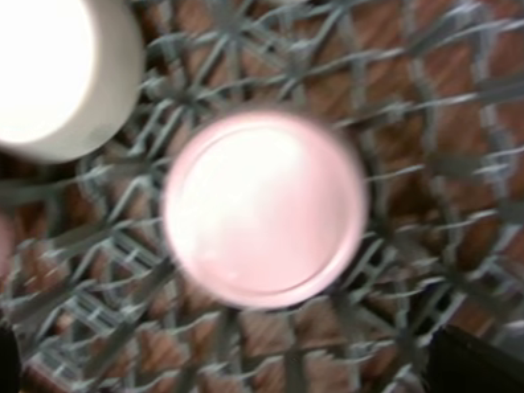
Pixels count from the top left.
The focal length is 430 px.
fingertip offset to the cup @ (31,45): left 9.7 cm / up 4.8 cm / forward 15.3 cm
